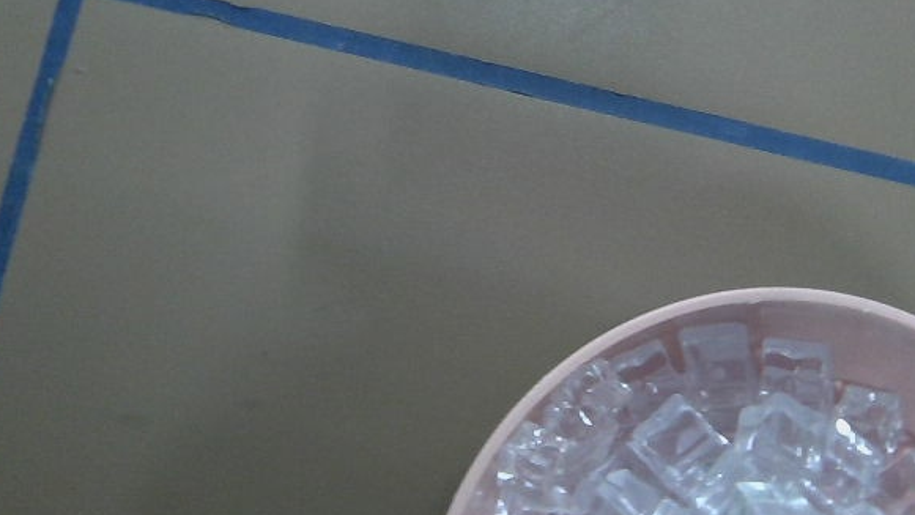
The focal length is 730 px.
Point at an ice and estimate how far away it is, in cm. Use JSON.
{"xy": [794, 366], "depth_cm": 25.3}
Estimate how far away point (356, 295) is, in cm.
30.1
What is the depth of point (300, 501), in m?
0.298
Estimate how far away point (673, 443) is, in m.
0.248
